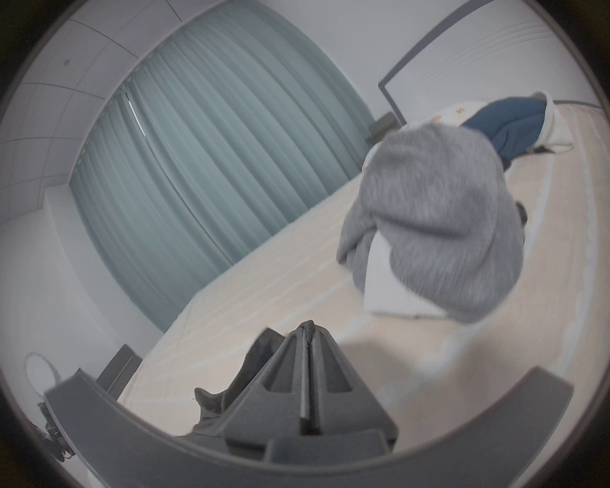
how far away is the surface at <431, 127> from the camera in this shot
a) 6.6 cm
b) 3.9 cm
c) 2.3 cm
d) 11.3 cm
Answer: d
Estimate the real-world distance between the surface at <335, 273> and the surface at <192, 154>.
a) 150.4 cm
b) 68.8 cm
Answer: a
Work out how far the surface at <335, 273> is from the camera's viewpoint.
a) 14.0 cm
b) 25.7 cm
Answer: b
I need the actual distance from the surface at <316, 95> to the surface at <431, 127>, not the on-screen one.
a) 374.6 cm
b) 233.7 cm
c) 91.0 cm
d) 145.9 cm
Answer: d
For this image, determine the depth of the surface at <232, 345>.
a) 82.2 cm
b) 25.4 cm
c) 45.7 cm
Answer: b
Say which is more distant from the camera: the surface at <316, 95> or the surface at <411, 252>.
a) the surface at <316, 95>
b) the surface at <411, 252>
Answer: a
